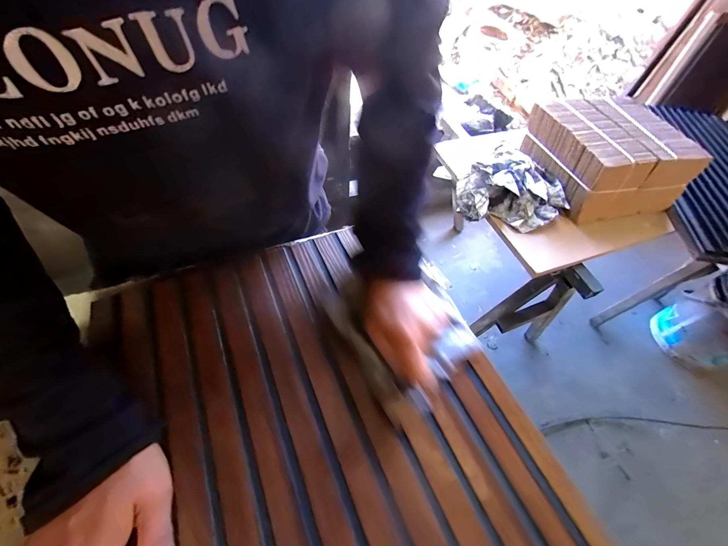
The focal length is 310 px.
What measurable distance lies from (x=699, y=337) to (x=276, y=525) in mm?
1705

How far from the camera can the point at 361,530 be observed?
24.1 centimetres

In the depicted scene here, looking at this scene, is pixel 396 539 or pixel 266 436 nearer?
pixel 396 539

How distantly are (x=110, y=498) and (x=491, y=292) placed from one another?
4.992 feet

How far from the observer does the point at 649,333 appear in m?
1.38

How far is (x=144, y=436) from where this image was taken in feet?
0.84

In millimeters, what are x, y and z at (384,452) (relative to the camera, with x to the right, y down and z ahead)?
(18, 159, 273)

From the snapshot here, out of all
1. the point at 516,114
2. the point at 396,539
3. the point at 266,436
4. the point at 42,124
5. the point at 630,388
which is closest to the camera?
the point at 42,124

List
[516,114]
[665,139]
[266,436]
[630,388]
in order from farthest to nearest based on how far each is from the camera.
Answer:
1. [516,114]
2. [630,388]
3. [665,139]
4. [266,436]

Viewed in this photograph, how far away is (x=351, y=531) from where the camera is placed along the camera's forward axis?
0.24 m

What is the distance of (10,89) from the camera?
135mm

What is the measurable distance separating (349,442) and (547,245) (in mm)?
824

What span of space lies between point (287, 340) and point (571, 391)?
1.50m

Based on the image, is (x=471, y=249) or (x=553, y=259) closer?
(x=553, y=259)

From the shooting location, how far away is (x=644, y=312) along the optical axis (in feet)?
4.74

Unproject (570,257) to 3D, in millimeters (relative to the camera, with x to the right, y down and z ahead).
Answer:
(547, -41, 817)

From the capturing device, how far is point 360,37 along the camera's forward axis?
291mm

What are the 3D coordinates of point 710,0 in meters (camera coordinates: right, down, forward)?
(1.412, -1.112, 1.256)

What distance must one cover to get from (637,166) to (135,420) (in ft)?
3.58

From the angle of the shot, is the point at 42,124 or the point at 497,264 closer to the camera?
the point at 42,124

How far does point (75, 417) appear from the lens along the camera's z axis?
23.6cm

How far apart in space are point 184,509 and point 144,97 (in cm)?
28.8

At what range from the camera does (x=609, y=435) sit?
1.16 m
